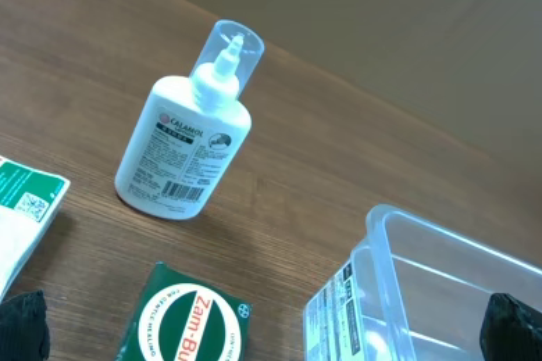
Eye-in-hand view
From the green packet at pixel 188,328, the spot where the container at pixel 395,313 is lies, in the camera's frame, 102 millimeters to the right, 15 millimeters up and 19 millimeters back.
In this photo, the way the small white bottle at pixel 193,125 must go, left or right, to reach the container at pixel 395,313 is right.
Toward the small white bottle at pixel 193,125, the green packet at pixel 188,328 must move in the image in this vertical direction: up.
